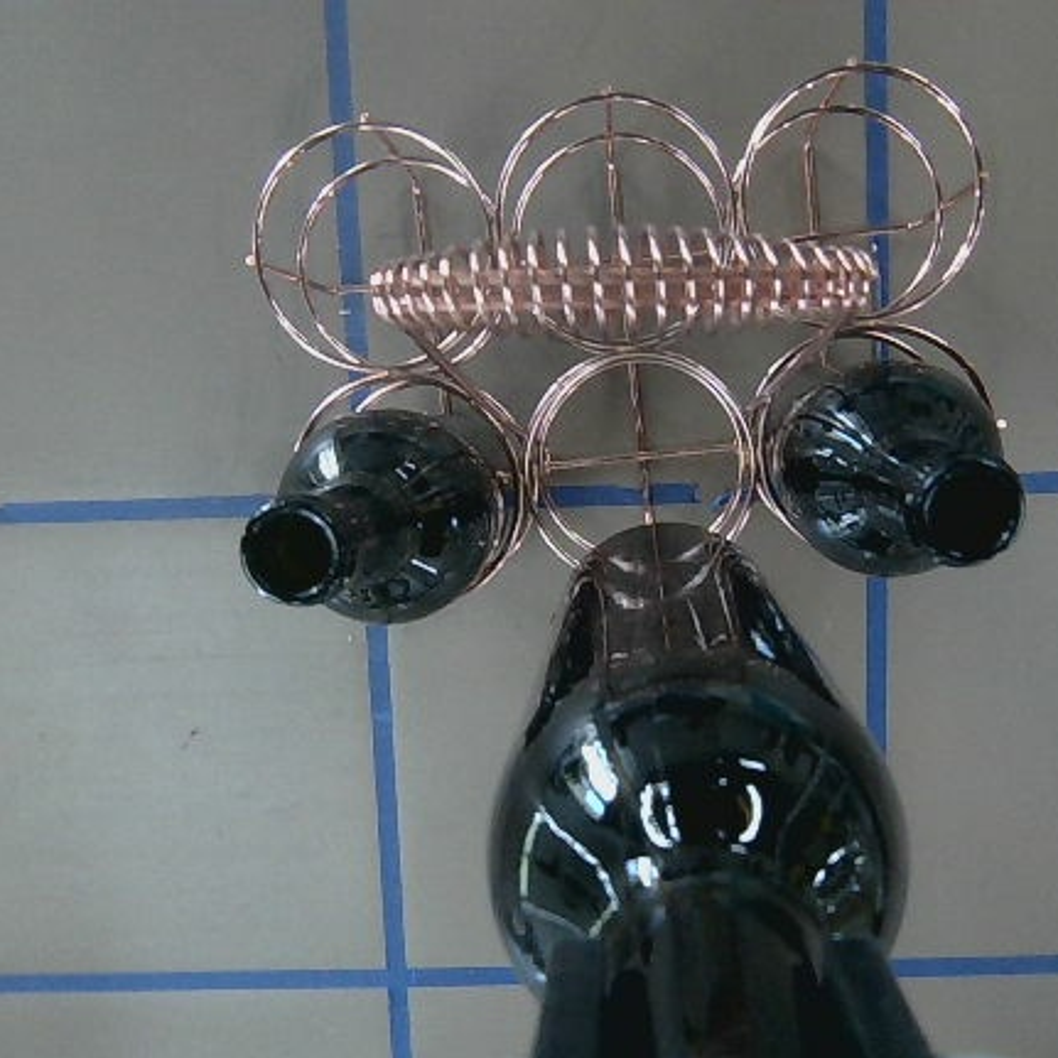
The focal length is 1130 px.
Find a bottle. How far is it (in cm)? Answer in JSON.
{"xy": [877, 472], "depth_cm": 34.1}
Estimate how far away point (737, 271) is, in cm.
20.8
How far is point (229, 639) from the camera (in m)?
0.545
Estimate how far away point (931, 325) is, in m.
0.515
